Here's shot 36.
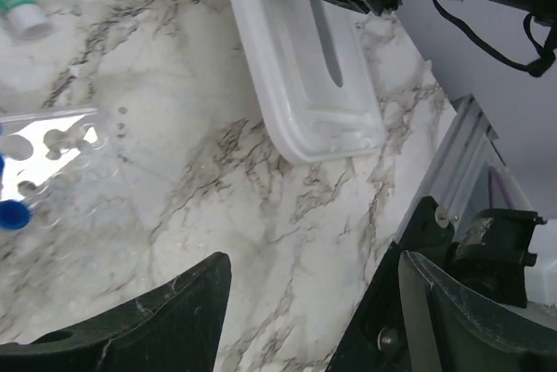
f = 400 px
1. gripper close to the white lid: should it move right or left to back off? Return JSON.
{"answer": "right"}
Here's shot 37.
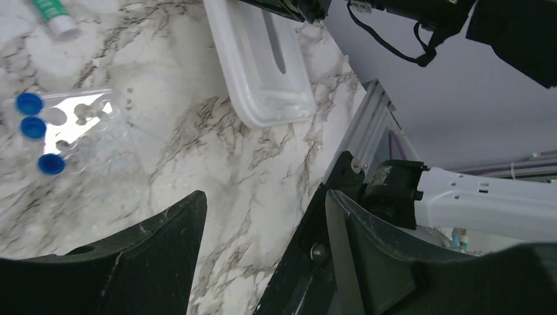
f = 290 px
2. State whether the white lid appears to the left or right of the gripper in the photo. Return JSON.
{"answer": "left"}
